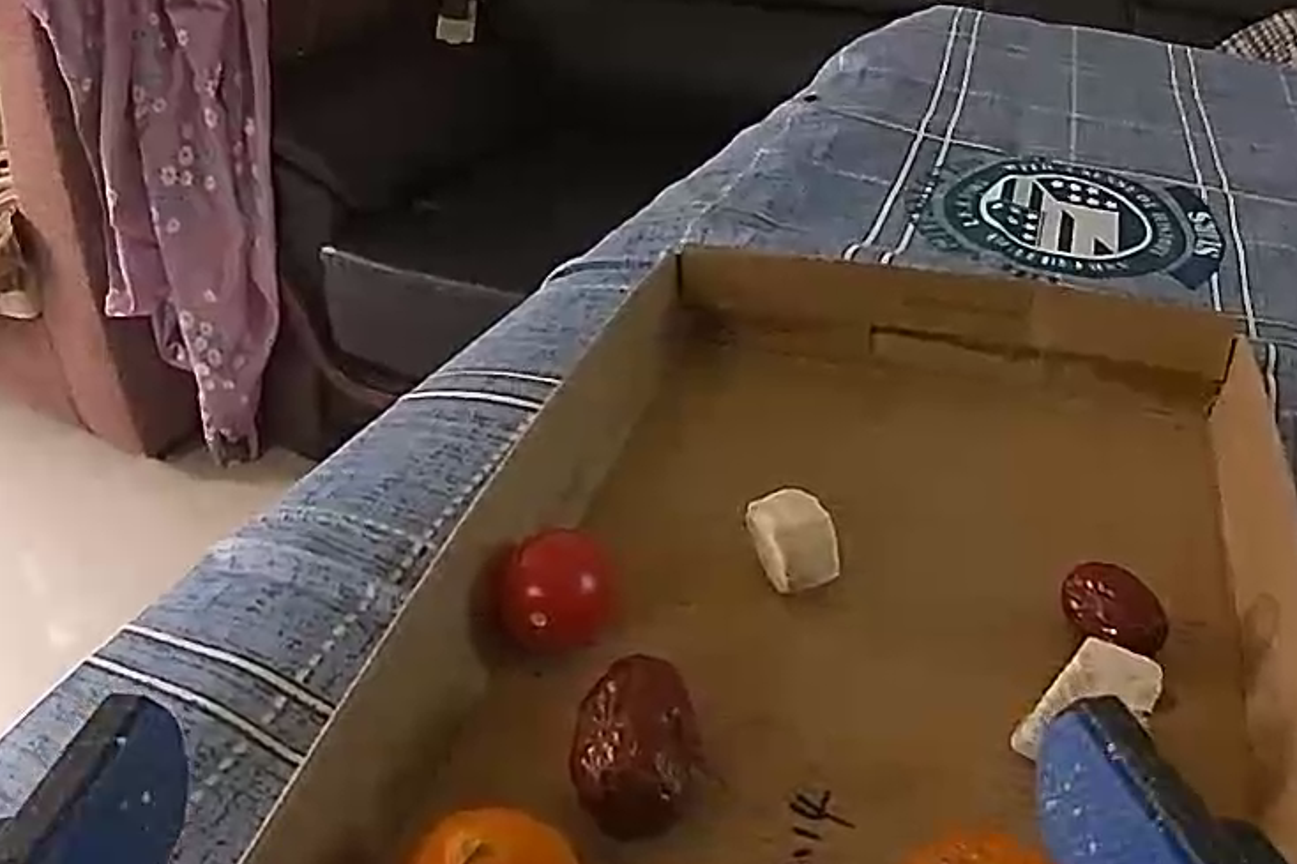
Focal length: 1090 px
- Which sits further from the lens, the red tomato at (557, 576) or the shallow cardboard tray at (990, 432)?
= shallow cardboard tray
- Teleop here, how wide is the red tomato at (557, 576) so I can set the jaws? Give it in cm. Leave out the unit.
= 3.0
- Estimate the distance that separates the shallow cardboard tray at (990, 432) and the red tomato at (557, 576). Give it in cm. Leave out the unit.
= 15.8
